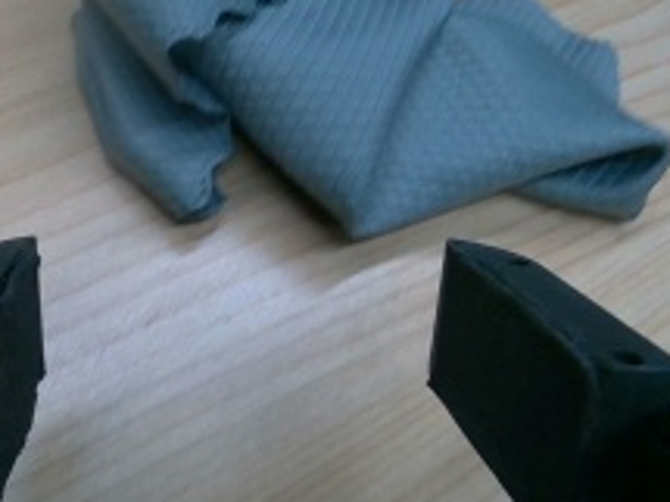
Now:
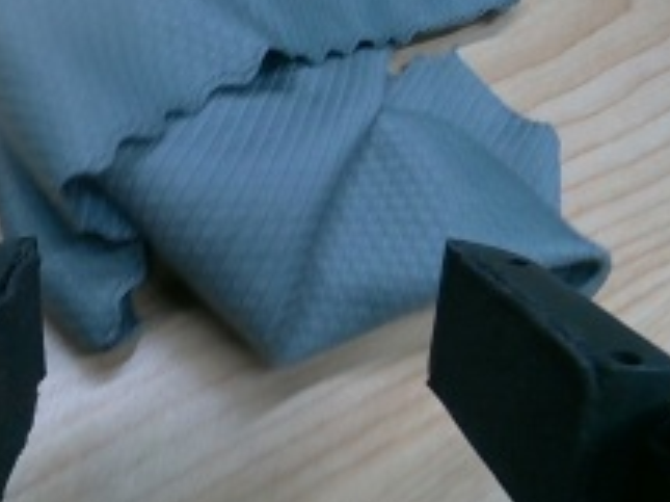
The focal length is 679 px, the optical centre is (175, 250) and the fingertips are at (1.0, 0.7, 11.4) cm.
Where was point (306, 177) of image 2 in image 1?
[385, 59]
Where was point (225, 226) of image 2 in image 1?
[313, 97]
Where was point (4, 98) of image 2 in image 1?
out of view
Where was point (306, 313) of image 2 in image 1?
[383, 189]
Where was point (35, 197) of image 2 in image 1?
[132, 76]
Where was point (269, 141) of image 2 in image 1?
[350, 28]
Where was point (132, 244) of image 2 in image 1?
[221, 122]
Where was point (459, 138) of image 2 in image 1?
[526, 38]
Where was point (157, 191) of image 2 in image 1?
[250, 65]
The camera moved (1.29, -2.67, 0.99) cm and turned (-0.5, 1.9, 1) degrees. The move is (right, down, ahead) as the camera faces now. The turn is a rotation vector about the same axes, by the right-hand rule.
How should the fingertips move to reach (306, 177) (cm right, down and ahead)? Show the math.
In image 1: (385, 59)
Lens distortion: small
With the camera's turn undone = (385, 59) rotated by (0.5, -1.9, -1) degrees = (358, 51)
Parallax in y = 51 - 177 = -126 px
Pixels from centre = 51 - 250 = -199 px
Depth = (focal length * move down - pixels from centre * move ahead) / parallax = (679 * (-2.67) - (-199) * 0.99) / (-126) = (-1812.93 - (-197.01)) / (-126) = -1615.92 / (-126) = 12.8 cm
Right of the camera = (x - centre x) * depth / focal length = (306 - 175) * 12.8 / 679 = 2.5 cm
Down from the camera = (y - centre y) * depth / focal length = (177 - 250) * 12.8 / 679 = -1.4 cm
Offset = (right, down, depth) - fingertips = (2.5, -1.4, 12.8) - (1.0, 0.7, 11.4) = (1.5, -2.1, 1.4) cm
Between the fingers? no
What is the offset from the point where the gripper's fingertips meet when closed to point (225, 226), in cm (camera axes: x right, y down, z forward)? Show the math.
In image 1: (313, 97)
Lens distortion: small
With the camera's turn undone = (313, 97) rotated by (0.5, -1.9, -1) degrees = (287, 90)
Parallax in y = 90 - 226 = -136 px
Pixels from centre = 90 - 250 = -160 px
Depth = (focal length * move down - pixels from centre * move ahead) / parallax = (679 * (-2.67) - (-160) * 0.99) / (-136) = (-1812.93 - (-158.4)) / (-136) = -1654.53 / (-136) = 12.2 cm
Right of the camera = (x - centre x) * depth / focal length = (225 - 175) * 12.2 / 679 = 0.9 cm
Down from the camera = (y - centre y) * depth / focal length = (226 - 250) * 12.2 / 679 = -0.4 cm
Offset = (right, down, depth) - fingertips = (0.9, -0.4, 12.2) - (1.0, 0.7, 11.4) = (-0.1, -1.1, 0.8) cm
Between the fingers? maybe
